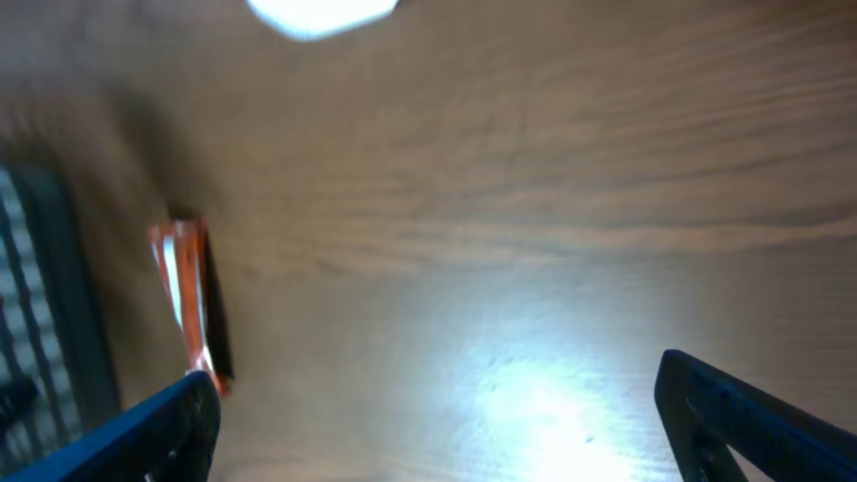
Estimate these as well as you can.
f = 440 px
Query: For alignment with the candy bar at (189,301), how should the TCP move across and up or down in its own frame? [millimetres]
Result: 210 mm left, 138 mm down
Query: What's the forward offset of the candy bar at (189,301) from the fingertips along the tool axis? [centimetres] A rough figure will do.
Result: 25 cm
